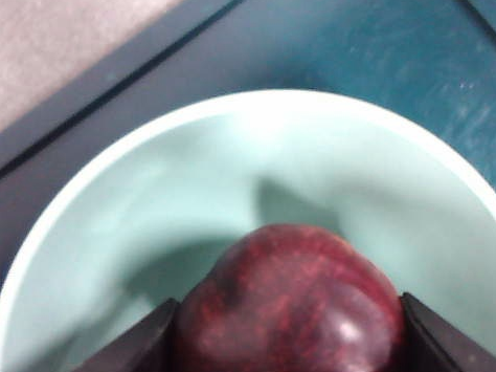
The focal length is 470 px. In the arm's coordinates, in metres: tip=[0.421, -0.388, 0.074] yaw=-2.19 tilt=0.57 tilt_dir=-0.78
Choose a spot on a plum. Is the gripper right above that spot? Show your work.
Plum: pixel (293, 336)
Going straight down, the gripper lands at: (295, 309)
Error right in the picture ≈ -0.003 m
Error up in the picture ≈ -0.005 m
Picture right, in the arm's axes = (cos(yaw), sin(yaw)) = (cos(-2.19), sin(-2.19)) = (-0.580, -0.814)
Picture up, in the arm's axes = (-sin(yaw), cos(yaw)) = (0.814, -0.580)
Move = error right × picture right + error up × picture up = -0.003 × (-0.580, -0.814) + (-0.005) × (0.814, -0.580) = (-0.002, 0.005) m
Goal = tip + move = (0.421, -0.388) + (-0.002, 0.005) = (0.419, -0.383) m
Length of the move = √((-0.002)² + 0.005²) = 0.005 m
Lined up (within 0.02 m)? 0.005 < 0.02, so yes
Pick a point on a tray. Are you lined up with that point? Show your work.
Tray: pixel (450, 60)
Going straight down, the gripper lands at: (295, 309)
Error right in the picture ≈ 0.062 m
Error up in the picture ≈ 0.089 m
Picture right, in the arm's axes = (cos(yaw), sin(yaw)) = (cos(-2.19), sin(-2.19)) = (-0.580, -0.814)
Picture up, in the arm's axes = (-sin(yaw), cos(yaw)) = (0.814, -0.580)
Move = error right × picture right + error up × picture up = 0.062 × (-0.580, -0.814) + 0.089 × (0.814, -0.580) = (0.036, -0.102) m
Goal = tip + move = (0.421, -0.388) + (0.036, -0.102) = (0.457, -0.490) m
Length of the move = √(0.036² + (-0.102)²) = 0.108 m
Lined up (within 0.02 m)? 0.108 ≥ 0.02, so no
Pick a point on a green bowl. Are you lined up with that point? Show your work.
Green bowl: pixel (85, 225)
Going straight down, the gripper lands at: (295, 309)
Error right in the picture ≈ -0.051 m
Error up in the picture ≈ 0.019 m
Picture right, in the arm's axes = (cos(yaw), sin(yaw)) = (cos(-2.19), sin(-2.19)) = (-0.580, -0.814)
Picture up, in the arm's axes = (-sin(yaw), cos(yaw)) = (0.814, -0.580)
Move = error right × picture right + error up × picture up = -0.051 × (-0.580, -0.814) + 0.019 × (0.814, -0.580) = (0.045, 0.030) m
Goal = tip + move = (0.421, -0.388) + (0.045, 0.030) = (0.466, -0.358) m
Length of the move = √(0.045² + 0.030²) = 0.054 m
Lined up (within 0.02 m)? 0.054 ≥ 0.02, so no
